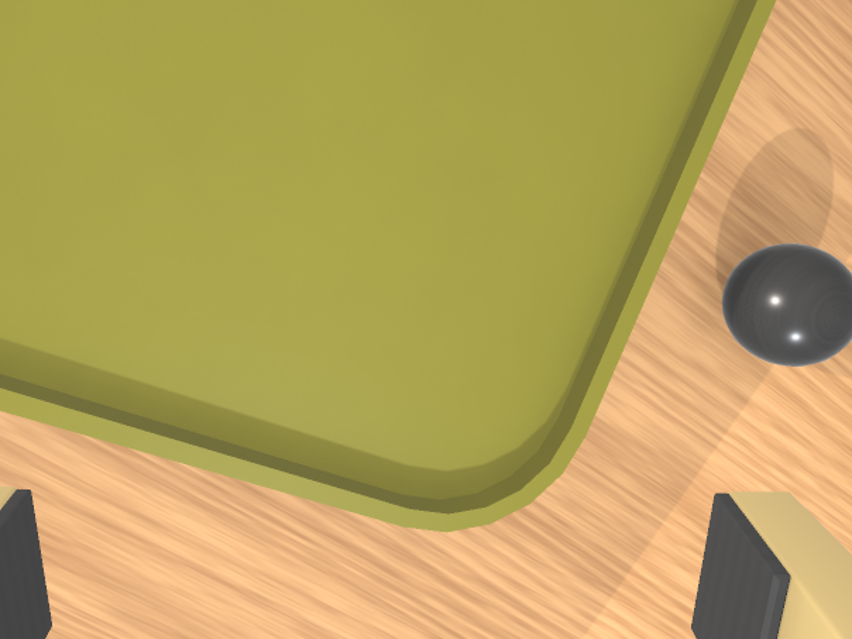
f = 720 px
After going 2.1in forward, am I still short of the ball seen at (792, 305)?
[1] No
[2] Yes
2
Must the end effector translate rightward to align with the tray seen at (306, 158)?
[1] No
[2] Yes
1
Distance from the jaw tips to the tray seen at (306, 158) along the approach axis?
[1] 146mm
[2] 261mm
1
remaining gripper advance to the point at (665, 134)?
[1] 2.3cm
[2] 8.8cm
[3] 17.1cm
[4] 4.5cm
3
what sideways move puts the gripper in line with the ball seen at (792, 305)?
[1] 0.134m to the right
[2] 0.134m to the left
1
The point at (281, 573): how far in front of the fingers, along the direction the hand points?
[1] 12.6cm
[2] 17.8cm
1
